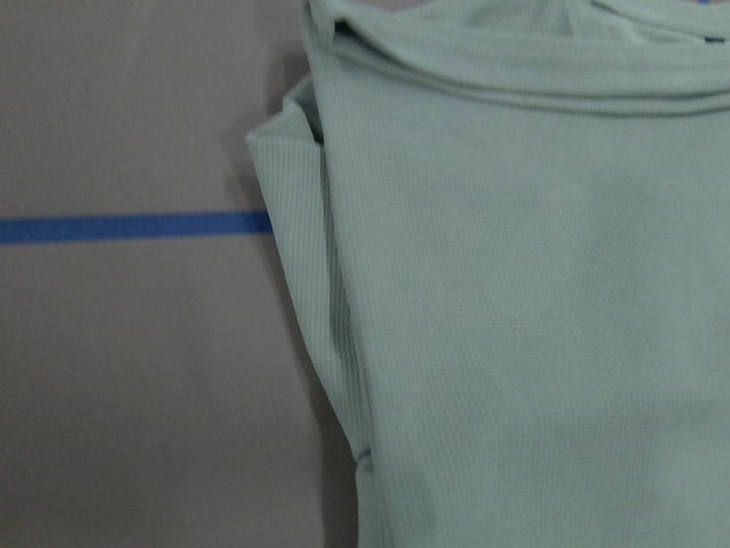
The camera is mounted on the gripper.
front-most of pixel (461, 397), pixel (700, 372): Pixel (461, 397)
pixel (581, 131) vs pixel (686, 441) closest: Pixel (686, 441)
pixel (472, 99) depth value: 25cm
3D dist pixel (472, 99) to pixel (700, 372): 16cm
